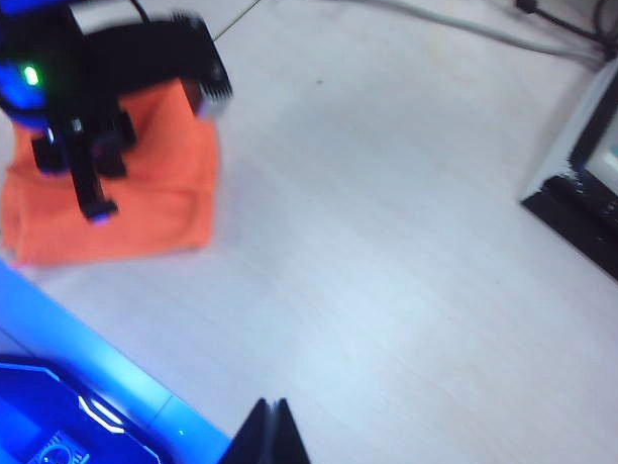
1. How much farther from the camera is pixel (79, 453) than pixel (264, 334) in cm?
44.4 cm
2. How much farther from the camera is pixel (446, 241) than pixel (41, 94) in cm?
19.1 cm
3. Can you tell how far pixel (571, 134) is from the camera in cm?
45.2 cm
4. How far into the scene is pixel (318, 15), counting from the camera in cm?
46.2 cm
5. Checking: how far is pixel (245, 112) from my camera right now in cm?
41.4 cm
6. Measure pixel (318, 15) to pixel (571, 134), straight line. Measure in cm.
27.7 cm
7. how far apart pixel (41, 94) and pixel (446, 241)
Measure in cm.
33.1 cm
